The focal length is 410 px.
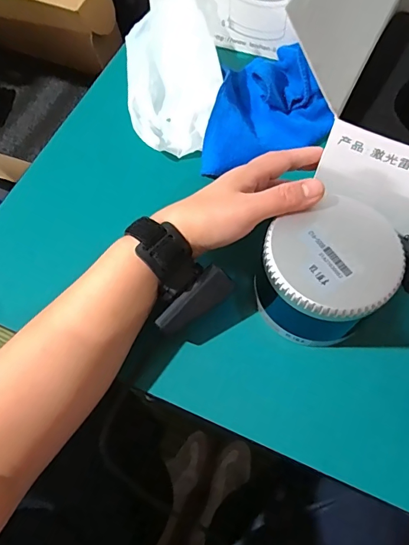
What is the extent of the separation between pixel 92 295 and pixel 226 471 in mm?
741

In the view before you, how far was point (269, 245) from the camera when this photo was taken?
30.3cm

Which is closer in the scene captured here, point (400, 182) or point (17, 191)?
point (400, 182)

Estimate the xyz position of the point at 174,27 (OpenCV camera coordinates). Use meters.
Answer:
(-0.034, -0.280, 0.463)

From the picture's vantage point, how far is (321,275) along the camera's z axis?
0.955 feet

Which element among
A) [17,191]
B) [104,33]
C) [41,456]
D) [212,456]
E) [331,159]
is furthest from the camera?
[212,456]

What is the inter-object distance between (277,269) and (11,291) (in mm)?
302

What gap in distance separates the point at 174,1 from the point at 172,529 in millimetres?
903

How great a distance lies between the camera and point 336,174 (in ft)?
1.094

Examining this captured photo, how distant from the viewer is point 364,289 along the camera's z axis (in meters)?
0.285

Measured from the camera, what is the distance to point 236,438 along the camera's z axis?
3.160ft

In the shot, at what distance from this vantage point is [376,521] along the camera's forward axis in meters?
0.498

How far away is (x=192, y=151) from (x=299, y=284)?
21.8cm

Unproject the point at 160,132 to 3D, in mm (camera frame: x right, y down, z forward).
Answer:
(-49, -154, 446)

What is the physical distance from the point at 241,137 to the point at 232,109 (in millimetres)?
33

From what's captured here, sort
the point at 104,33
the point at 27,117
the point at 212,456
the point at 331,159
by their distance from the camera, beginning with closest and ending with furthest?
the point at 331,159, the point at 104,33, the point at 27,117, the point at 212,456

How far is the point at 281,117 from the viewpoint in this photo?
0.451 metres

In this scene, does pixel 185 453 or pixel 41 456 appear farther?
pixel 185 453

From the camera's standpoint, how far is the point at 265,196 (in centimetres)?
30.4

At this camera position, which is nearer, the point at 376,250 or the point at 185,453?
the point at 376,250

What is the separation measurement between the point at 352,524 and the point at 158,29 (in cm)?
63.0

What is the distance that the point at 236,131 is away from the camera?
1.393ft

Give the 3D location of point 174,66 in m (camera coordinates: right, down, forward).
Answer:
(-0.034, -0.234, 0.462)
